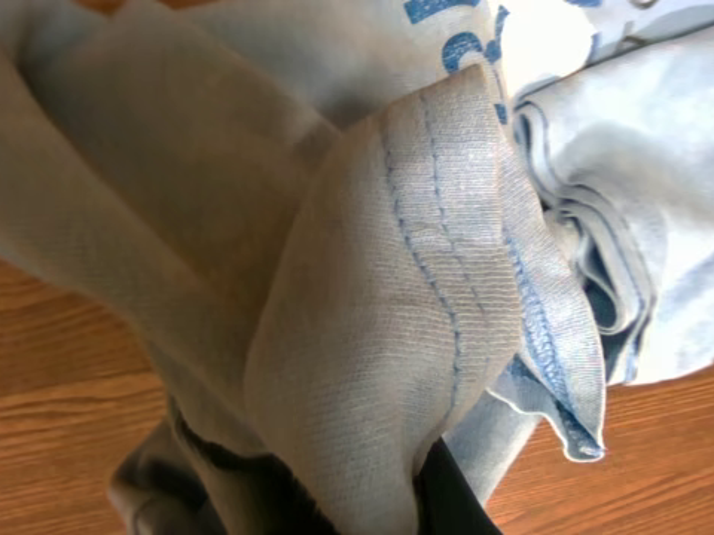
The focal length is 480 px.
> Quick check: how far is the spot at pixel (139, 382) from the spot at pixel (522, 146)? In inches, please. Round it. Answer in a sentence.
Between the spot at pixel (139, 382) and the spot at pixel (522, 146), the distance is 8 inches.
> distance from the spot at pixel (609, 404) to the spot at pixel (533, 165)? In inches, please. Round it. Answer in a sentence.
Measured point to point, the spot at pixel (609, 404) and the spot at pixel (533, 165) are 7 inches apart.
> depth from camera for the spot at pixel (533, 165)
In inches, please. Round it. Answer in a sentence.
Judging by eye, the spot at pixel (533, 165) is 7 inches from the camera.
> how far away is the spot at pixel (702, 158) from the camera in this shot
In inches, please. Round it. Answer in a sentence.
The range from the camera to the spot at pixel (702, 158) is 7 inches.
